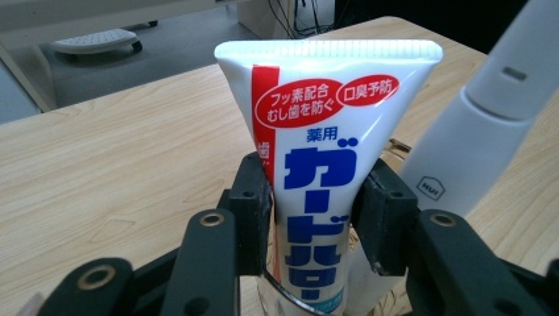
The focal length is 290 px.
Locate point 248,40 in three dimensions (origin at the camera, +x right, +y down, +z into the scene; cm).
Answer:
(-17.9, -67.9, 163.8)

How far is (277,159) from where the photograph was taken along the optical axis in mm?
80

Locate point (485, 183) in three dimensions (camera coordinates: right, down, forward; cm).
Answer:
(7.1, 0.9, 9.8)

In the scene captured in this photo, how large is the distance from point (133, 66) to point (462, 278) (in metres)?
1.627

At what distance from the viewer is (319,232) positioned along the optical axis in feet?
0.289

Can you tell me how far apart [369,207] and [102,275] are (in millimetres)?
67

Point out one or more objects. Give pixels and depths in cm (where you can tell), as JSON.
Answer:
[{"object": "white toothbrush handle", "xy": [475, 125]}, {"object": "toothpaste tube", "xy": [323, 178], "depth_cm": 8.1}]

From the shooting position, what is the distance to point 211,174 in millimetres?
246

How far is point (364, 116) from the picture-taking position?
0.244 ft

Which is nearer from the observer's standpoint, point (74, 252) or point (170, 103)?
point (74, 252)

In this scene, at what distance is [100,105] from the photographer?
308mm

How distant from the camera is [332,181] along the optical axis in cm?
8.2

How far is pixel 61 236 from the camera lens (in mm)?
204

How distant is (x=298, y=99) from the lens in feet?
0.239

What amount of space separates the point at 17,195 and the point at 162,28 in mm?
1768

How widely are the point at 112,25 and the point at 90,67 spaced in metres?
0.485

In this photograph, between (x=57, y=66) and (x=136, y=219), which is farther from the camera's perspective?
(x=57, y=66)

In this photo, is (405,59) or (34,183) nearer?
(405,59)
